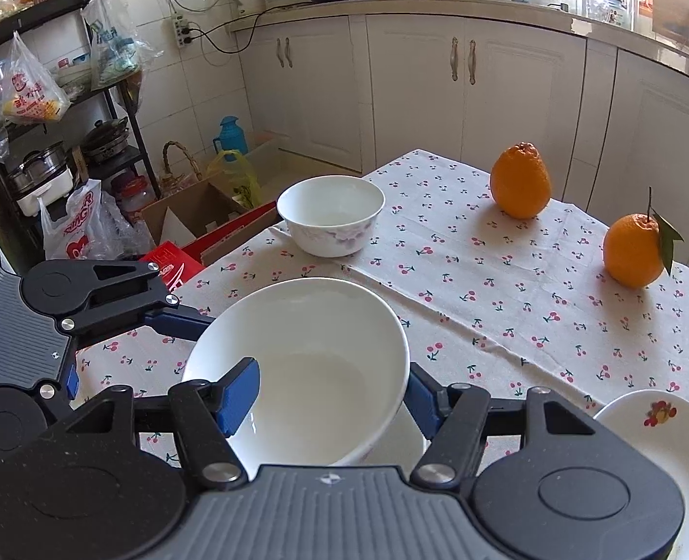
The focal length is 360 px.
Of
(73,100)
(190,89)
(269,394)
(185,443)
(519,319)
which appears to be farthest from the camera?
(190,89)

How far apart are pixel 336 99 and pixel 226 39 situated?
72.1 cm

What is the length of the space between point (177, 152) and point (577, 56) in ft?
5.432

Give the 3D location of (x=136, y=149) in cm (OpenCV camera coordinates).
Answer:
(-83.9, -53.7, 123.9)

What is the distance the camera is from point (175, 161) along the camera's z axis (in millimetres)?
1559

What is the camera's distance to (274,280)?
36.8cm

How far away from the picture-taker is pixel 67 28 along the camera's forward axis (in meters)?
0.894

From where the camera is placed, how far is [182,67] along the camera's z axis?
54.87 inches

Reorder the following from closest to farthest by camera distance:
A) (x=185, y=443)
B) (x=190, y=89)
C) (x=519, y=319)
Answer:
1. (x=185, y=443)
2. (x=519, y=319)
3. (x=190, y=89)

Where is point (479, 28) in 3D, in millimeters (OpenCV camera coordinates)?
(396, -719, 808)

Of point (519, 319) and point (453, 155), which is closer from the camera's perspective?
point (519, 319)

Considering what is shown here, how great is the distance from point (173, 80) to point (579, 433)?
1868mm

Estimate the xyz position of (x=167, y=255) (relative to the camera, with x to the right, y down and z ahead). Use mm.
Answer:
(-350, -50, 660)

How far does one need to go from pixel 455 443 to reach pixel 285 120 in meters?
1.805

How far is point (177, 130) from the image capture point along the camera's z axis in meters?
1.540

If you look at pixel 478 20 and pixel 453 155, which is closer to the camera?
pixel 478 20

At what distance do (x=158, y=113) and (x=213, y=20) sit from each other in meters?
0.543

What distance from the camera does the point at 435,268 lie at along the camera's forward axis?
14.36 inches

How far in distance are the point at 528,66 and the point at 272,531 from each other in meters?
1.108

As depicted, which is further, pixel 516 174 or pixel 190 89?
pixel 190 89

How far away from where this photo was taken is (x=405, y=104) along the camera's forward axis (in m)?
1.160

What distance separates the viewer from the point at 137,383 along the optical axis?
0.279m

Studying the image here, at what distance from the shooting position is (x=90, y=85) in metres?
0.898
